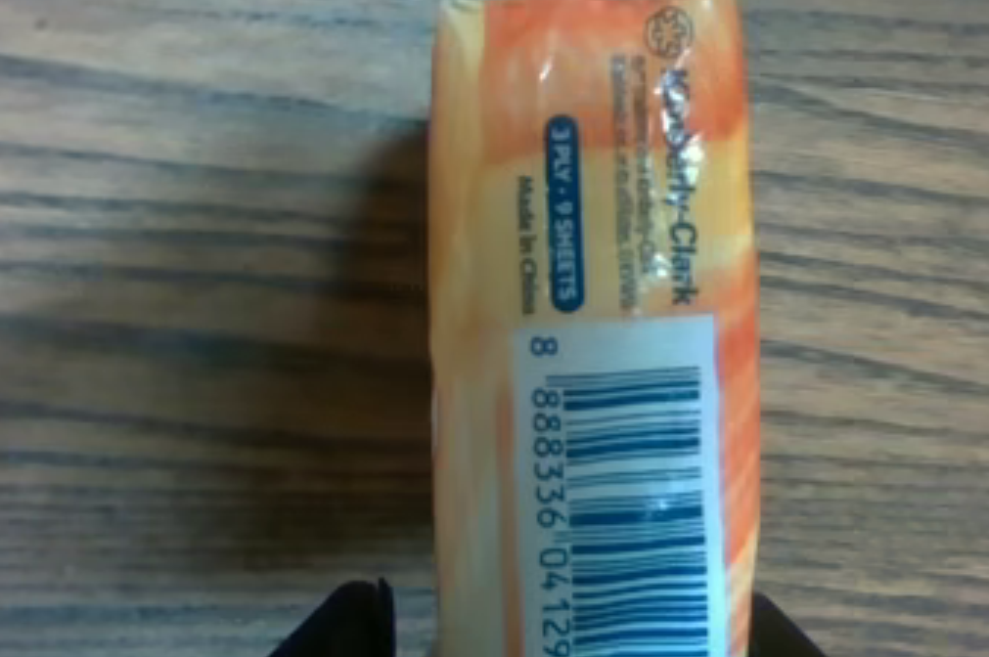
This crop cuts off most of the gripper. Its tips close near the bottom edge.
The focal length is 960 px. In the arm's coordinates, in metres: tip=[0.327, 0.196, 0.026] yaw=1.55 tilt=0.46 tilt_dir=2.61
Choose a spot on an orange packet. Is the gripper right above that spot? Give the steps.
Orange packet: at (594, 347)
Spot straight below the gripper: (561, 639)
Offset right in the image ~ -0.003 m
Offset up in the image ~ 0.032 m
Image right, in the arm's axes = (cos(yaw), sin(yaw)) = (cos(1.55), sin(1.55)) = (0.021, 1.000)
Image up, in the arm's axes = (-sin(yaw), cos(yaw)) = (-1.000, 0.021)
Move = offset right * image right + offset up * image up = -0.003 * (0.021, 1.000) + 0.032 * (-1.000, 0.021) = (-0.032, -0.002) m
Goal = tip + move = (0.327, 0.196) + (-0.032, -0.002) = (0.295, 0.194) m
Distance to move = sqrt((-0.032)**2 + (-0.002)**2) = 0.032 m
Lined up (within 0.02 m)? 0.032 >= 0.02, so no
